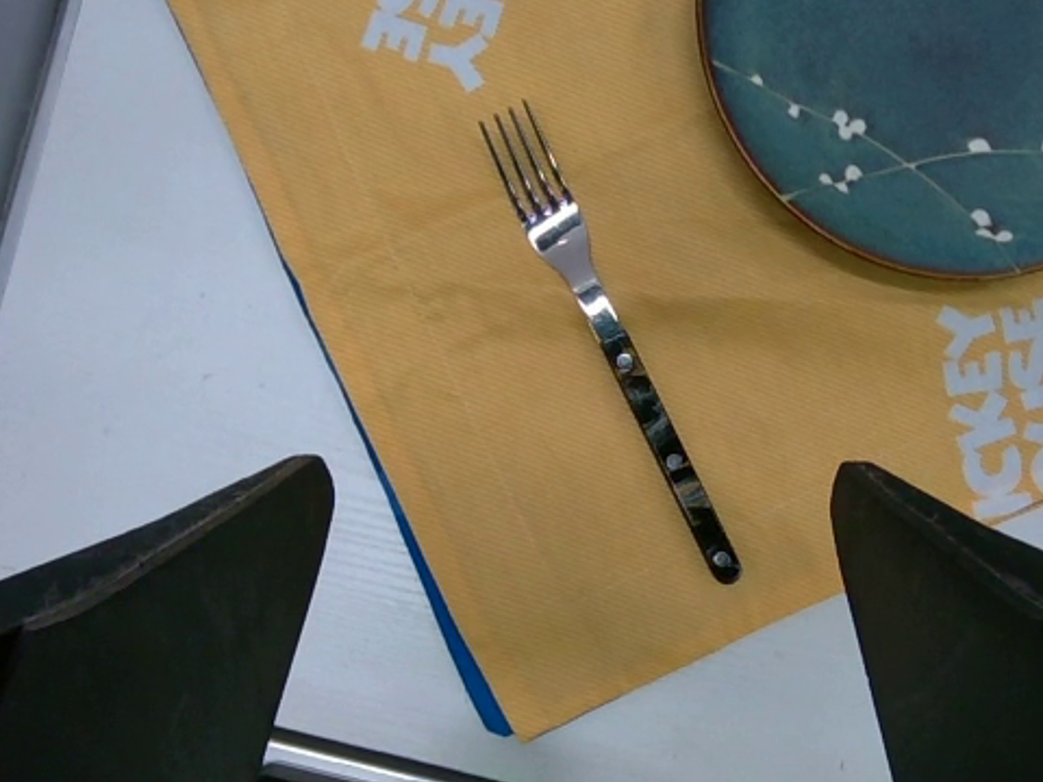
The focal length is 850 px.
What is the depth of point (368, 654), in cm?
35.7
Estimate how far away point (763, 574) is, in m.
0.359
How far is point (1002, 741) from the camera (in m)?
0.085
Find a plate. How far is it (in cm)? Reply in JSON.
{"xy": [961, 40], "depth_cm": 35.1}
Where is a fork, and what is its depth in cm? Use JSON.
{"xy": [542, 196], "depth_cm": 34.9}
